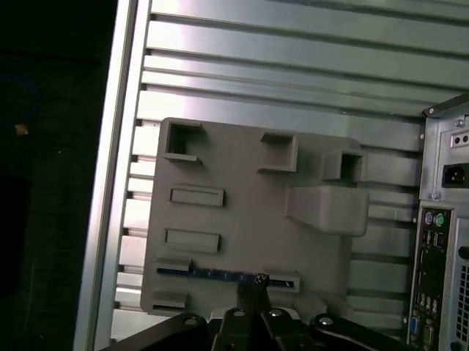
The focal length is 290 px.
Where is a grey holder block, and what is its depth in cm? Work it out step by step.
Position in the image: (334, 210)
Edges: (325, 232), (329, 186)
Size in the image = sqrt((329 - 325)^2 + (232 - 186)^2) = 46 px
Physical size: about 2.8 cm
Depth = focal length * physical size / size in the image = 290 * 2.8 / 46 = 17.7 cm
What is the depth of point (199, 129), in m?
0.29
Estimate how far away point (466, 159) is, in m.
0.27
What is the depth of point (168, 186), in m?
0.30
